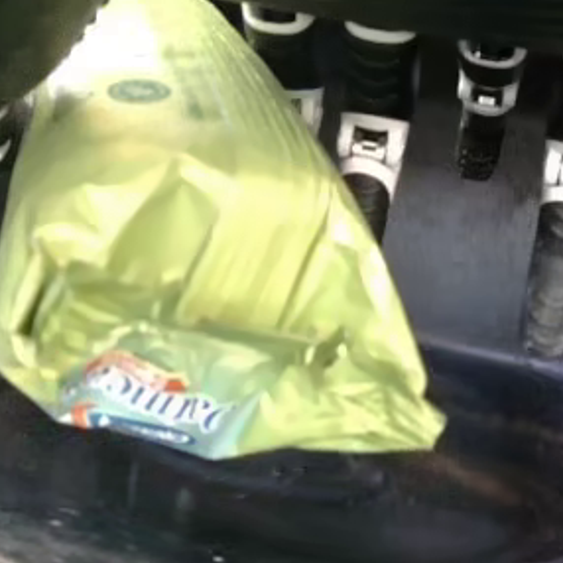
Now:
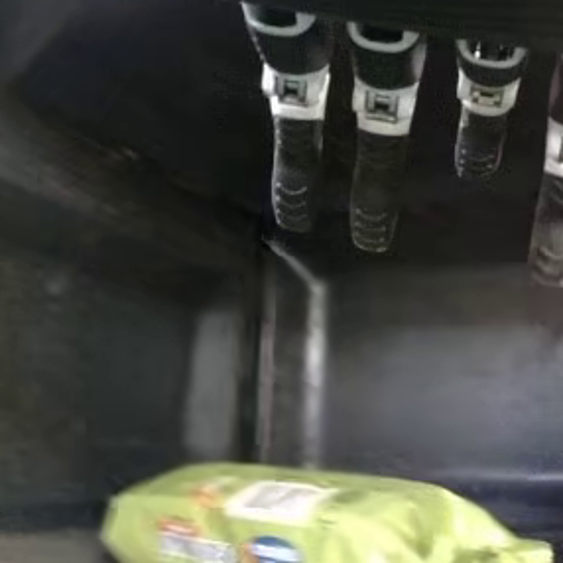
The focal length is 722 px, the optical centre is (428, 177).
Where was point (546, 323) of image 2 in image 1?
[510, 180]
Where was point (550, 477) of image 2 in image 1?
[474, 350]
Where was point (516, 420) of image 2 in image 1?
[452, 279]
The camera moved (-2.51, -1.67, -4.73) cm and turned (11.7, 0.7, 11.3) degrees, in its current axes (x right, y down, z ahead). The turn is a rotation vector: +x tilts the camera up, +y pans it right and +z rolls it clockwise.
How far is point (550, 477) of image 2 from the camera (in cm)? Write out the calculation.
Same point in image 1: (474, 350)
Lens distortion: too large to triangulate
Estimated depth ≈ 37.2 cm
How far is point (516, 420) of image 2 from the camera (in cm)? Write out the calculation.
Same point in image 1: (452, 279)
Lens distortion: too large to triangulate
Estimated depth ≈ 39.1 cm
